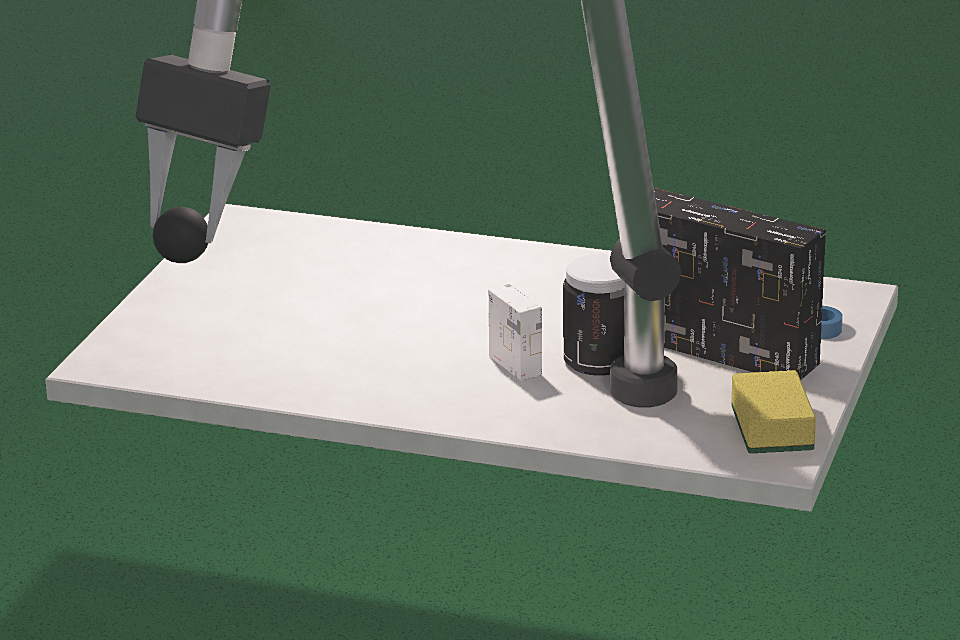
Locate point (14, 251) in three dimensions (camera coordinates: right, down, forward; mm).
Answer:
(-836, -123, 4914)

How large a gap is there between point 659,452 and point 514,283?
1.451ft

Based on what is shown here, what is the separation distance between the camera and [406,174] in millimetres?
5196

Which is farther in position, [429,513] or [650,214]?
[429,513]

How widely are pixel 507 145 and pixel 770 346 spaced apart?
2.321 metres

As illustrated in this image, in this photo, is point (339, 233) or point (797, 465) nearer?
point (797, 465)

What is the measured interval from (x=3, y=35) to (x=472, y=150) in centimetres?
121.4

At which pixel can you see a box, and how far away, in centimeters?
[742, 286], 302.7 centimeters

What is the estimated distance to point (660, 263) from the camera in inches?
115.13

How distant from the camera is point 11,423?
4.339 metres

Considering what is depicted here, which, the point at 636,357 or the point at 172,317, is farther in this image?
the point at 172,317

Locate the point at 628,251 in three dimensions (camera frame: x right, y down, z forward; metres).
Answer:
(0.159, -0.073, 2.929)

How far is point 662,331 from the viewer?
9.775 feet

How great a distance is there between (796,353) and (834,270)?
1.794 m

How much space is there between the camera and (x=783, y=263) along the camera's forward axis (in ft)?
9.791

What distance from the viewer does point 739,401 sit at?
9.642 ft

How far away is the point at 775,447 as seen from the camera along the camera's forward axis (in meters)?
2.900

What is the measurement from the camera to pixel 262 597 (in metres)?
3.868

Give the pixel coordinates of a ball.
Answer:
(180, 235)
